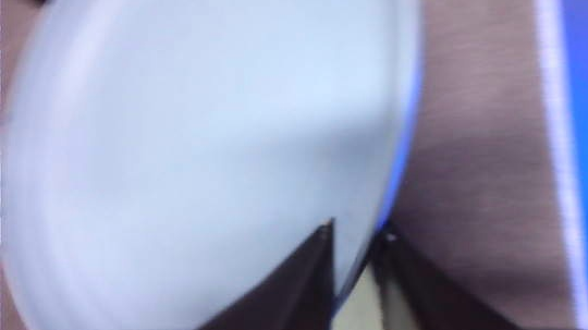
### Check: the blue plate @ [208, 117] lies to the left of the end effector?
Yes

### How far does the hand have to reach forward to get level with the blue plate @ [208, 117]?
75 millimetres

